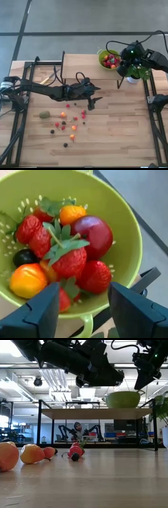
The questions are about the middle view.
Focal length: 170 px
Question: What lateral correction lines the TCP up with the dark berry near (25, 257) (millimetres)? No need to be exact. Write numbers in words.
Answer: left: fifty-five millimetres

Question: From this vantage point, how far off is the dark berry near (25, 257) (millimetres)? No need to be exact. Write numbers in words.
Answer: one hundred sixty-eight millimetres

